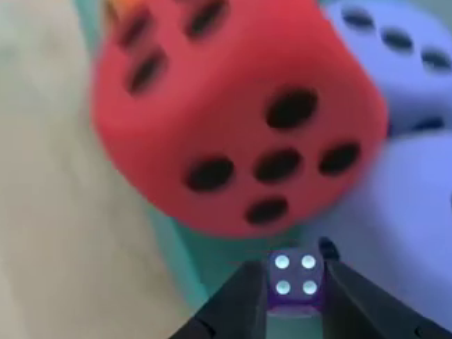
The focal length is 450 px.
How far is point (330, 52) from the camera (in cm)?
12.4
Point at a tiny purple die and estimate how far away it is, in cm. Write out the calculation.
Pixel: (295, 264)
Opposite edges: (295, 247), (295, 316)
Size in pixels = 316 − 247 = 69 px
Actual size ≈ 1.5 cm
Depth = focal length × actual size / size in pixels = 450 × 1.5 / 69 = 9.8 cm
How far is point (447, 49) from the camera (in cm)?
22.4
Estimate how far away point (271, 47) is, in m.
0.12
